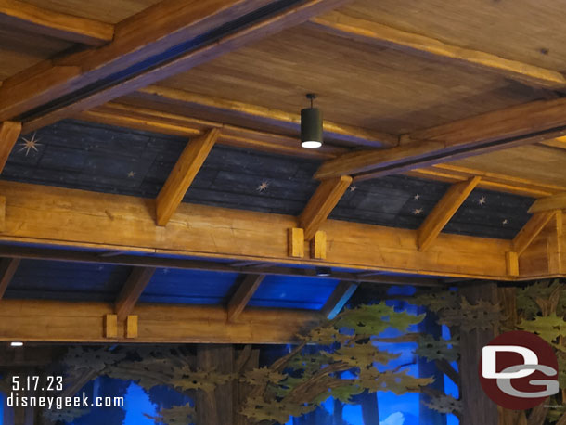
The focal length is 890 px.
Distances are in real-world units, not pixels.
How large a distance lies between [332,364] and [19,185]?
4.11 m

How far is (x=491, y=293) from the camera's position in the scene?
8414mm

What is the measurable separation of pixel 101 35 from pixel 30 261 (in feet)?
10.8

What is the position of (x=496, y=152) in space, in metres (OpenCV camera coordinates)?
(1.60, -0.45, 6.66)

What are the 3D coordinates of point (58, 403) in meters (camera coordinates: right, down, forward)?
(-2.37, 2.02, 9.39)

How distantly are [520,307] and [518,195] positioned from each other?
1.23 meters

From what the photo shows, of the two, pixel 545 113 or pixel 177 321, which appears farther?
pixel 177 321

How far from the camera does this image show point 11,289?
23.1 feet

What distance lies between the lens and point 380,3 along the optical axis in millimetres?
3932

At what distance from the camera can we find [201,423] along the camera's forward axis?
321 inches

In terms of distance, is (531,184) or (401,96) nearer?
(401,96)

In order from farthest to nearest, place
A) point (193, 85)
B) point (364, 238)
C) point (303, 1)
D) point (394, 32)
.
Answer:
point (364, 238), point (193, 85), point (394, 32), point (303, 1)

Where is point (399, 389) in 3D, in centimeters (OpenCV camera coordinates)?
(109, 166, 833)

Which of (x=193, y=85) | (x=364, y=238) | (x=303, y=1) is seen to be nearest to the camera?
(x=303, y=1)

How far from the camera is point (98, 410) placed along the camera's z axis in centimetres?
967

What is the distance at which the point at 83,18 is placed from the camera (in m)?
3.99

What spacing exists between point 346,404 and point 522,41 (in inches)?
224

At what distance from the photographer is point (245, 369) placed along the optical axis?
8.55 metres

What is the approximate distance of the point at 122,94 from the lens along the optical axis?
4.42 meters

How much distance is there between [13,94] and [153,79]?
90 centimetres

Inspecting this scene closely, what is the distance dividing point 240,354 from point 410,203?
7.64 feet

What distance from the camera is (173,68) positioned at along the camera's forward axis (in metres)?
4.07

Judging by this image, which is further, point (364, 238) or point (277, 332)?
point (277, 332)
